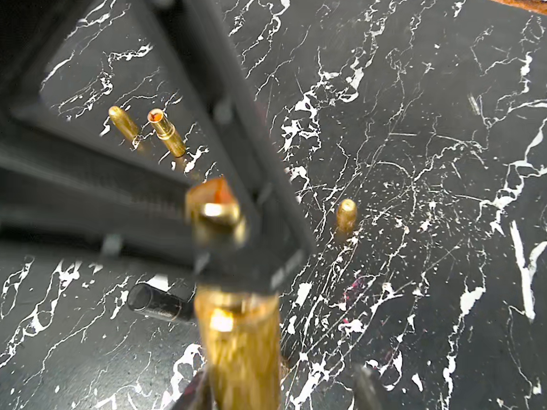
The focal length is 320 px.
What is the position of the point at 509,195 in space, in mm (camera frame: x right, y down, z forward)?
(224, -8, 299)

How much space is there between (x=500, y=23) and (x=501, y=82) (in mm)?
86

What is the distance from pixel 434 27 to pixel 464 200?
21.9 cm

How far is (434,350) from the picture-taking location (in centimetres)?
26.0

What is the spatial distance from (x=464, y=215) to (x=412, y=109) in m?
0.122

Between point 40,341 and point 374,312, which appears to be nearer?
point 374,312

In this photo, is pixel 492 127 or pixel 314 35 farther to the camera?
pixel 314 35

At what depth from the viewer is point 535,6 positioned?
39.5cm

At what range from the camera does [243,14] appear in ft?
1.476

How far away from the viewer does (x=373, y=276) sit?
290 mm

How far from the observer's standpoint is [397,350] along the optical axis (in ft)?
0.869

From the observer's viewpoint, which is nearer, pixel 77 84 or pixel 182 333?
pixel 182 333

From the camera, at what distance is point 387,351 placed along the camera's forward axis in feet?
0.871

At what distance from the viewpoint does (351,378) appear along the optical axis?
26.2cm

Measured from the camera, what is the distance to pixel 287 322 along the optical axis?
0.287m

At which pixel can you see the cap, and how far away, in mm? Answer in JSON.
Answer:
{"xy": [347, 217], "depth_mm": 288}

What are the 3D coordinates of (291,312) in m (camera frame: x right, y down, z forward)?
(0.017, 0.089, 0.290)

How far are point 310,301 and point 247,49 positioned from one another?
1.014ft
